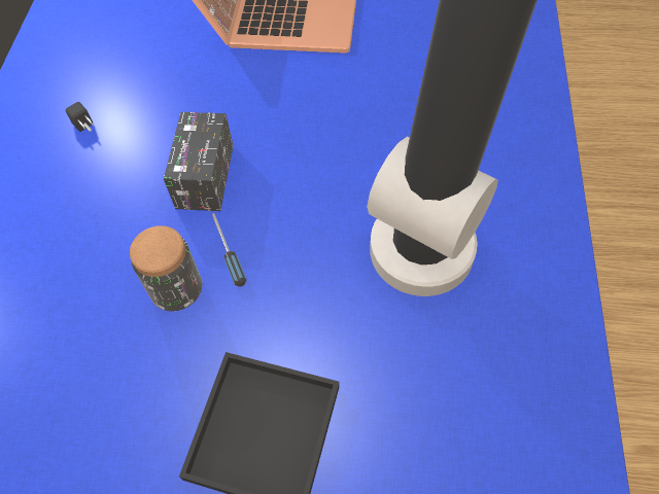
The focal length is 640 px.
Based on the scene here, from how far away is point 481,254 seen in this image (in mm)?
865

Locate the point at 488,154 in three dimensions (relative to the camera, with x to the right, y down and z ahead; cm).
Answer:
(23.5, -13.6, 95.3)

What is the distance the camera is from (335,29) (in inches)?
42.75

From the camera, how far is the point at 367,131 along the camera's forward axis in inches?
38.68

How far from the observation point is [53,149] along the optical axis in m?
0.98

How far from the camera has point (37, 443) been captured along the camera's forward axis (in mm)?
745

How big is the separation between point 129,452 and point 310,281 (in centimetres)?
30.6

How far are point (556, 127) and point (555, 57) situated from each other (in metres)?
0.15

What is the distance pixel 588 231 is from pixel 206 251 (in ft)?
1.72

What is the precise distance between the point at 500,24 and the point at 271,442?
50.5 centimetres

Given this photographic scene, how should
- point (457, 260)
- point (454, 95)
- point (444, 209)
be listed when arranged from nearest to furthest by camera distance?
1. point (454, 95)
2. point (444, 209)
3. point (457, 260)

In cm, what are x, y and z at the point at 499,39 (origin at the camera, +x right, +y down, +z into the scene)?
(14.5, -17.7, 54.9)

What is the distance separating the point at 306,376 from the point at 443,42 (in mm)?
406

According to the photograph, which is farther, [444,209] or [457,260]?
[457,260]

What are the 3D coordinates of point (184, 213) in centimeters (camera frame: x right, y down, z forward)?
(-20.8, -4.8, 91.1)

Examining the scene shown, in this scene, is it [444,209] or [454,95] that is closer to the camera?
[454,95]

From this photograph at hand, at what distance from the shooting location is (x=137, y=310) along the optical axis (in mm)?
833

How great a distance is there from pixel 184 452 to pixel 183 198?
0.34 m

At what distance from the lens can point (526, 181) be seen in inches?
36.45

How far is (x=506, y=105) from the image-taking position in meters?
1.00

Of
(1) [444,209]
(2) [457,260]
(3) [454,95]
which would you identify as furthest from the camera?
(2) [457,260]

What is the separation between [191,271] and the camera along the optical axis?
2.579ft
